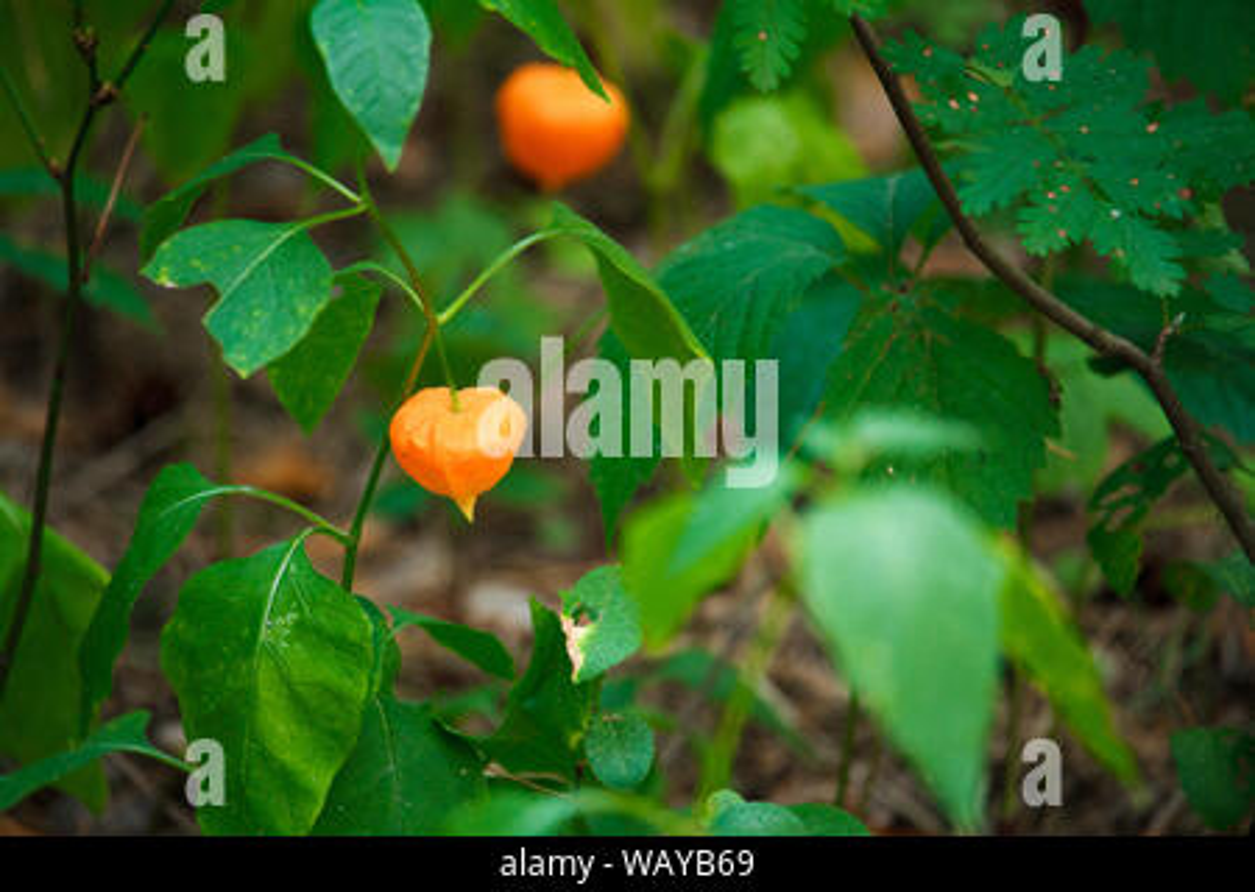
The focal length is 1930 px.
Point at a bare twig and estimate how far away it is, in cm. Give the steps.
Pixel: (112, 199)
Edges: (85, 282), (143, 115)
Size in the image = sqrt((143 - 85)^2 + (282 - 115)^2) = 177 px
Real size: about 6.7 cm
Distance = focal length * real size / size in the image = 1930 * 6.7 / 177 = 73.1 cm
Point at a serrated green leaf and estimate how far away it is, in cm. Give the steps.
Pixel: (913, 625)
Edges: (868, 494), (977, 823)
Size in the image = sqrt((977 - 868)^2 + (823 - 494)^2) = 347 px
Real size: about 7.7 cm
Distance = focal length * real size / size in the image = 1930 * 7.7 / 347 = 42.8 cm
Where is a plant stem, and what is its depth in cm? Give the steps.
Pixel: (746, 692)
Edges: (704, 801), (785, 583)
Size in the image = sqrt((785 - 704)^2 + (801 - 583)^2) = 233 px
Real size: about 7.4 cm
Distance = focal length * real size / size in the image = 1930 * 7.4 / 233 = 61.3 cm
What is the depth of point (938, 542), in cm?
43.5
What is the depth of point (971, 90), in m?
0.70
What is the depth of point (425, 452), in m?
0.61
